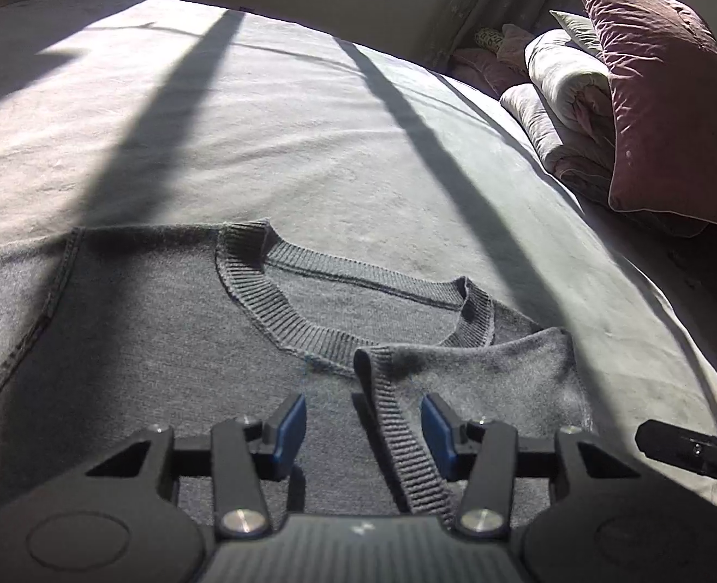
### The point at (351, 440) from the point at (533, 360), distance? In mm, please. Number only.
147

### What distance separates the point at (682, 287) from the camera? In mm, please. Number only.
582

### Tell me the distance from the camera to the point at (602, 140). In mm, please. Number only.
662

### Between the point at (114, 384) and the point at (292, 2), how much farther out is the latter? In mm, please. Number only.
1574

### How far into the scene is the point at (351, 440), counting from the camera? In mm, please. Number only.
171

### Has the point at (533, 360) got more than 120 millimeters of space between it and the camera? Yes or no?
Yes

